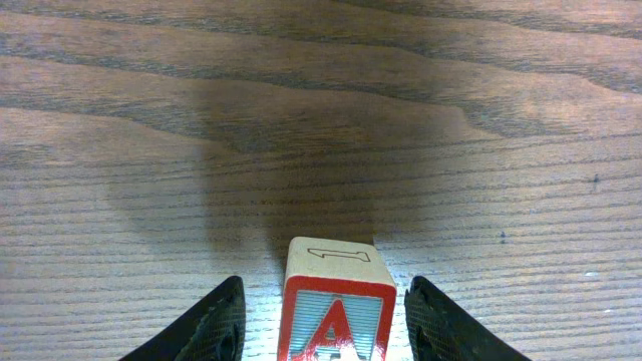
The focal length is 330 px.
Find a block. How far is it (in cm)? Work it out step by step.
Position in the image: (339, 290)
Edge pixels: (283, 298), (393, 308)
Apparent size = √((393 − 283)² + (308 − 298)²) = 110 px
Real size ≈ 2.9 cm
Distance = focal length × real size / apparent size = 330 × 2.9 / 110 = 8.7 cm
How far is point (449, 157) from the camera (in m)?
0.111
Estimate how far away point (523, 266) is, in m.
0.119
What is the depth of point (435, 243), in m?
0.115
